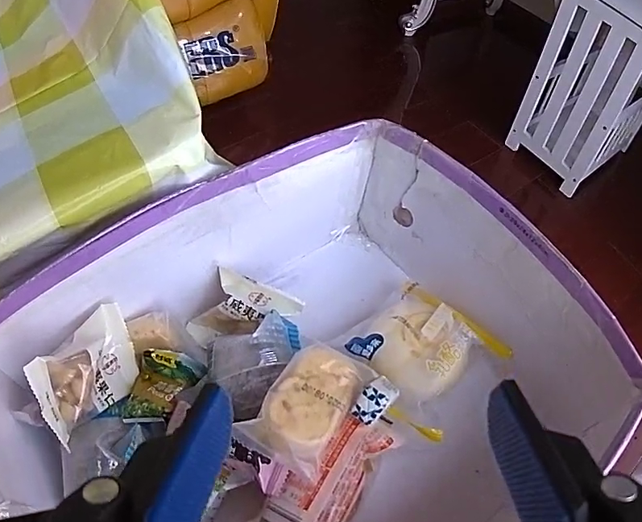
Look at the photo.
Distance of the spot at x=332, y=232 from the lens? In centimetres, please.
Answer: It's 39.2 cm away.
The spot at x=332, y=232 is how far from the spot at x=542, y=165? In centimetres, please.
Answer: ~98.5 cm
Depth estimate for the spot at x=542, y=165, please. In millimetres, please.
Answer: The camera is 1172 mm from the spot at x=542, y=165.
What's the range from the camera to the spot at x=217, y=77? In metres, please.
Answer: The spot at x=217, y=77 sits about 1.042 m away.
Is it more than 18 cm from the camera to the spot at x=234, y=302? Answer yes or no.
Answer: yes
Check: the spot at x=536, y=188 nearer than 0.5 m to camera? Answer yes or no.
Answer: no
